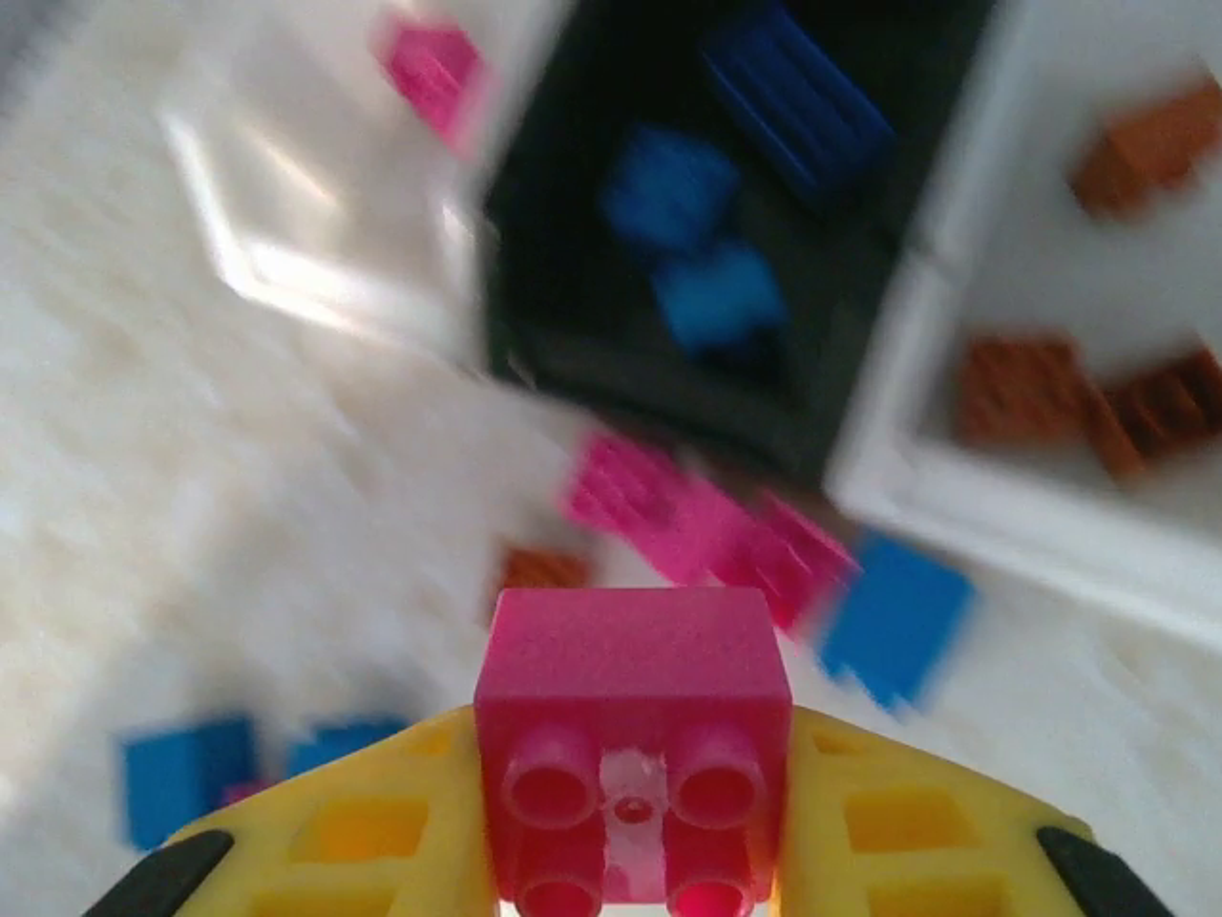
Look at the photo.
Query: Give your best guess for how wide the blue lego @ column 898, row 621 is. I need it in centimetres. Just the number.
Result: 2.9
